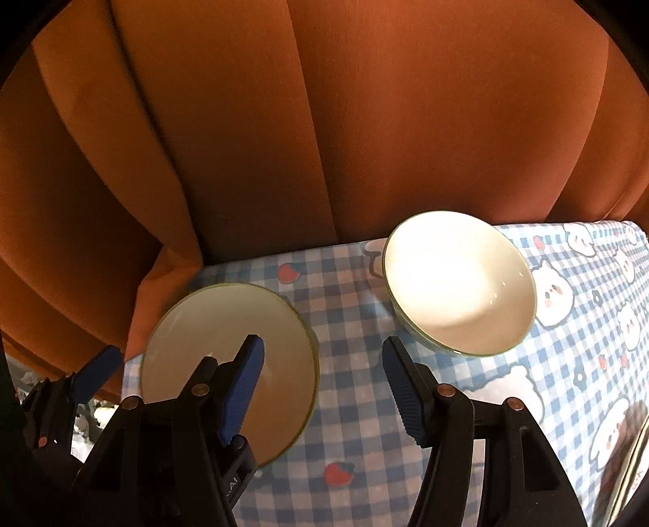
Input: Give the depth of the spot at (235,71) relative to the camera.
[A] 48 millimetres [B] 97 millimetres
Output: B
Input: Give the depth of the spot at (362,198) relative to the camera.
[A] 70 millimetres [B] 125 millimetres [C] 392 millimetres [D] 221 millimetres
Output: D
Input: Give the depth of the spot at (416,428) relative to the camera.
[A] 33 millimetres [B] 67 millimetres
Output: B
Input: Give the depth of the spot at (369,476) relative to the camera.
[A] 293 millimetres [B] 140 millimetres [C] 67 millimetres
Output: B
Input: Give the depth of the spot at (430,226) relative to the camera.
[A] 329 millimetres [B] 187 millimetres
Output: B
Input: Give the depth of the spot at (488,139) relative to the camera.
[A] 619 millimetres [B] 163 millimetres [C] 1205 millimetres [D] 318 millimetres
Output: B
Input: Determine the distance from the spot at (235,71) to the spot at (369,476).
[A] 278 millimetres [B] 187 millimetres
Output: A
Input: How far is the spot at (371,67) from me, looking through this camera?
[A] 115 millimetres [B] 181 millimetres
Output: A
